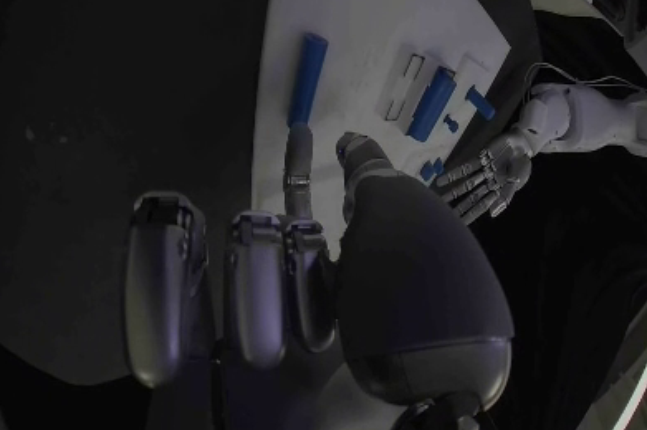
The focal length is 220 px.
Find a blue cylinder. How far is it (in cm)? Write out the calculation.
Location: (437, 95)
Opposite edges: (414, 136), (449, 73)
Size in the image = sqrt((449 - 414)^2 + (136 - 73)^2) = 72 px
Physical size ≈ 6.2 cm
Distance from the camera = focal length * physical size / size in the image = 220 * 6.2 / 72 = 18.9 cm
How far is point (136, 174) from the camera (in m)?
0.108
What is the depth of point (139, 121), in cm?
9.3
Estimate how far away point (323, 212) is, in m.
0.241
